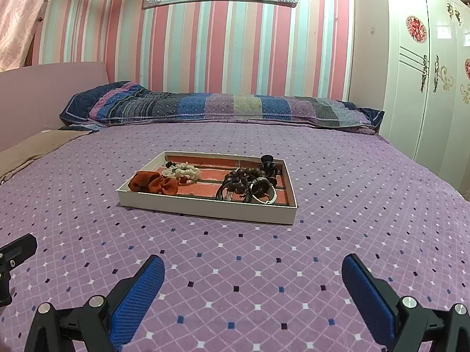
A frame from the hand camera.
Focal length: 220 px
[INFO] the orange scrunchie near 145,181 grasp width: 4 cm
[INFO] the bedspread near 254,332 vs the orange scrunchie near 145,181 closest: the bedspread
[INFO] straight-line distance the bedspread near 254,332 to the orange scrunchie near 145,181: 30 cm
